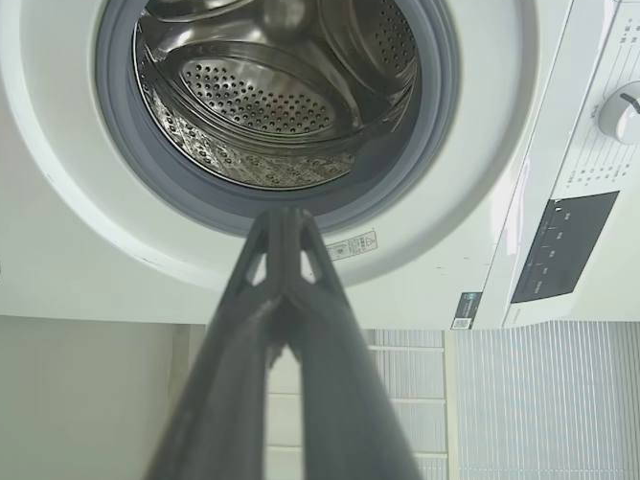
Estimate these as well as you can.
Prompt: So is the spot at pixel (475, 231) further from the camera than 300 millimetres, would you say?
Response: yes

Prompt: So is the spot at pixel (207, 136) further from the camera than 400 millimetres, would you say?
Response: yes

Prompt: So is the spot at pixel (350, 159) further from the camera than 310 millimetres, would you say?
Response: yes

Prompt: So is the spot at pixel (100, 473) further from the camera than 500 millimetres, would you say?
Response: yes

